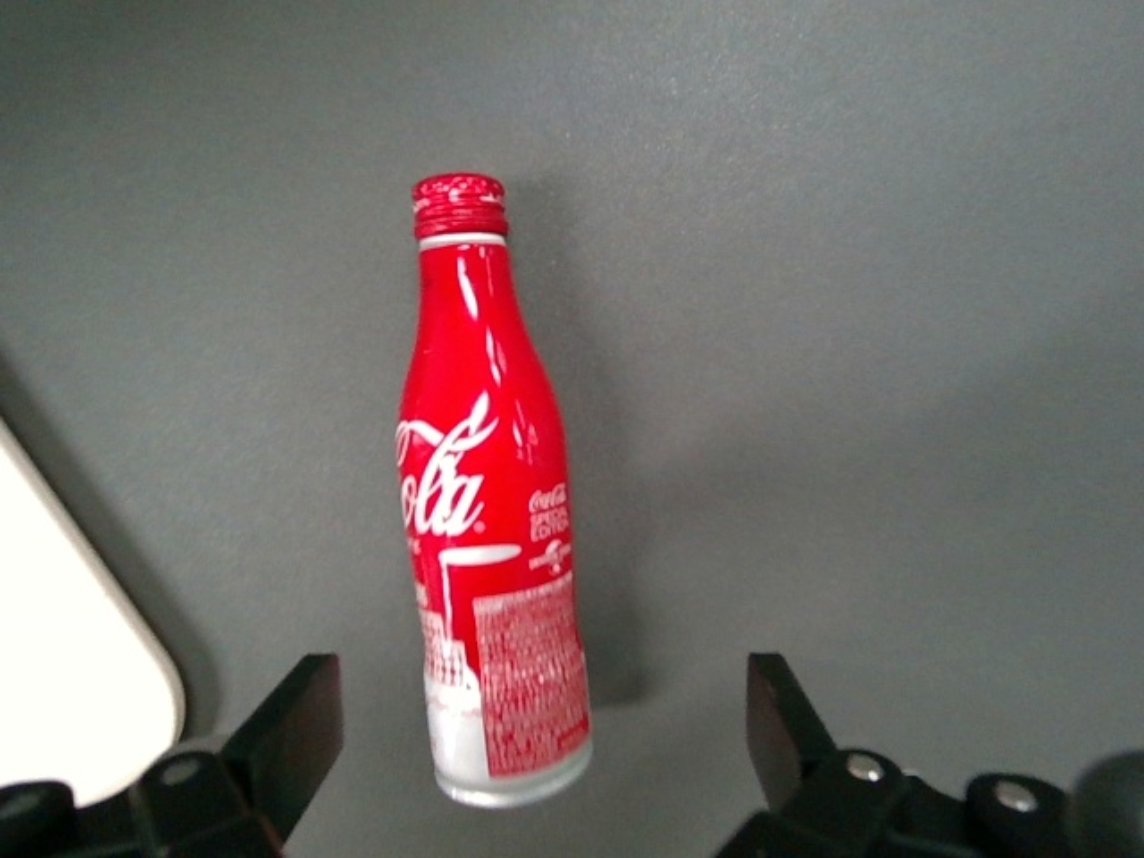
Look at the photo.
Hey, how wide's the bottle? Round it.
=> Approximately 5 centimetres.
What's the physical length of the bottle? Round it.
=> Approximately 18 centimetres.
Need depth of the cream tray from the camera. Round it.
=> Approximately 25 centimetres.
